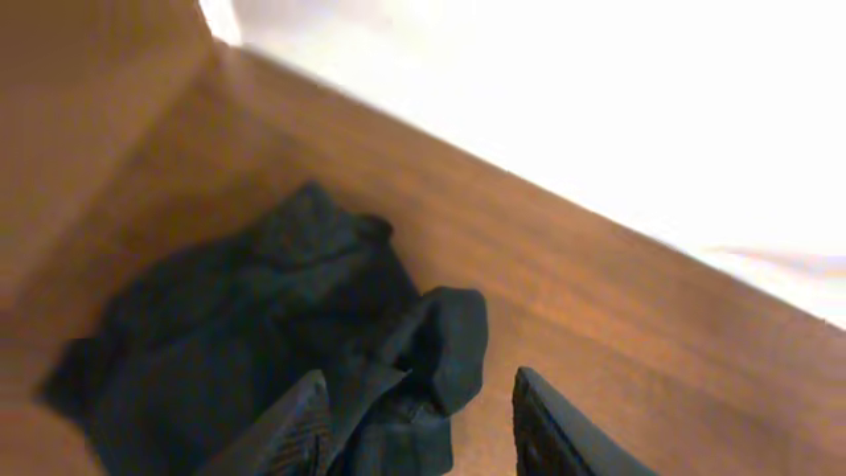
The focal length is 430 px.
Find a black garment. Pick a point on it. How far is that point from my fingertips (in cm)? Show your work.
Where the fingertips would meet: at (419, 391), depth ≈ 9.5 cm
Black garment: at (251, 357), depth ≈ 35.2 cm
Forward = object depth − fingertip depth = 35.2 − 9.5 = 25.7 cm
Right of the fingertips ≈ -14.1 cm
Down from the fingertips ≈ 6.4 cm
Total distance = √(forward² + right² + down²) = √(25.7² + (-14.1)² + 6.4²) = 30.0 cm
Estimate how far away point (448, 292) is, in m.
0.345
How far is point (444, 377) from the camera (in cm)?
34.5
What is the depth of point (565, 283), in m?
0.478
